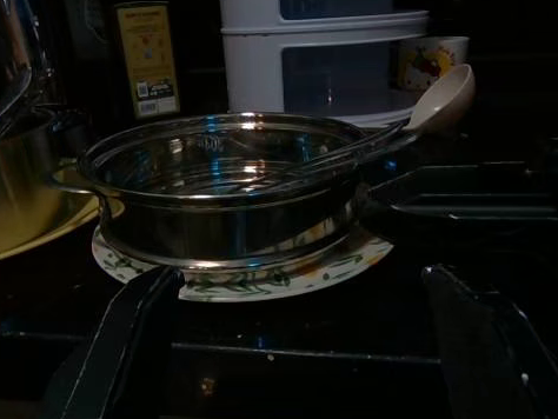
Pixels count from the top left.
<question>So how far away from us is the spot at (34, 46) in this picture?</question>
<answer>52.5 cm</answer>
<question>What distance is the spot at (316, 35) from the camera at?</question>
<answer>49.5 cm</answer>
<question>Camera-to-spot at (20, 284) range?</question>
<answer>28.3 cm</answer>
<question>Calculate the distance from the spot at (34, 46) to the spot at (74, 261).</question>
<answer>33.6 cm</answer>
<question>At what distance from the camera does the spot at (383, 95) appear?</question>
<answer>63.5 cm</answer>
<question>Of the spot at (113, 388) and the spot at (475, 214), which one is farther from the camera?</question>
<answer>the spot at (475, 214)</answer>
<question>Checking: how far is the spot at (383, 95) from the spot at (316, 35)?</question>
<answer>17.4 cm</answer>
